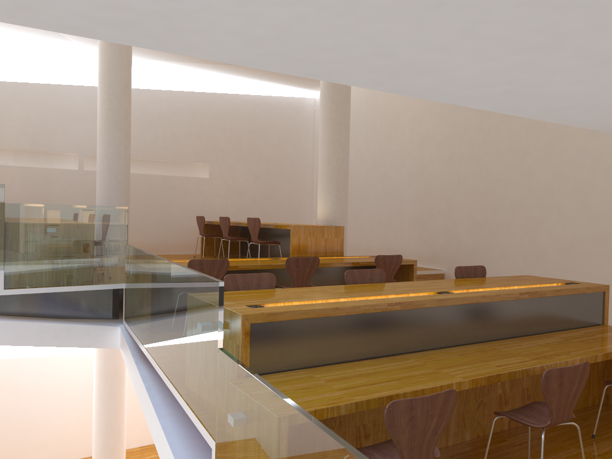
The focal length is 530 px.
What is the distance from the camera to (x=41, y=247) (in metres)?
4.90

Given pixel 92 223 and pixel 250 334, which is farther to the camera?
pixel 92 223

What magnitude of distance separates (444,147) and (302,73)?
7.47 meters

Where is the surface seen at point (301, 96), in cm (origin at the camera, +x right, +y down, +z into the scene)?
(-9, -268, 1069)

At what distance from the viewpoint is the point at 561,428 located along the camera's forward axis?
11.8 ft

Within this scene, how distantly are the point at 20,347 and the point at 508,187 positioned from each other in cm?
756

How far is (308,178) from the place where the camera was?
10693 millimetres

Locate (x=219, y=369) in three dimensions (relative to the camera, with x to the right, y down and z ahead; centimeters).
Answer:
(-41, 66, 249)

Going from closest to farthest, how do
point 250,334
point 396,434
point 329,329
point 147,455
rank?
point 396,434 → point 250,334 → point 329,329 → point 147,455

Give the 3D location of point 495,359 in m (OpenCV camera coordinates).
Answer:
(1.09, 0.75, 3.06)

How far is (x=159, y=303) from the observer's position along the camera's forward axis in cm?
376

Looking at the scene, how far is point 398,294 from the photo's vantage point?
3400mm

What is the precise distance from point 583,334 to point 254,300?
7.94ft

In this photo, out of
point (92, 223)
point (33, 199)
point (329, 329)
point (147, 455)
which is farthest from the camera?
point (147, 455)

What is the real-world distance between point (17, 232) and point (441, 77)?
16.5 feet

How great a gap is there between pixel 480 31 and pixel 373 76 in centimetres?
16

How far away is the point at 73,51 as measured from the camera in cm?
837

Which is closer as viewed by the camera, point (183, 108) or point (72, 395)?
point (72, 395)

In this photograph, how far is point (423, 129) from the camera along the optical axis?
805 cm

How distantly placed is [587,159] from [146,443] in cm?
810

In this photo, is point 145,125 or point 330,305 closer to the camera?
point 330,305

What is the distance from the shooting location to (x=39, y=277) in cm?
490

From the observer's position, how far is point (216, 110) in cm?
965
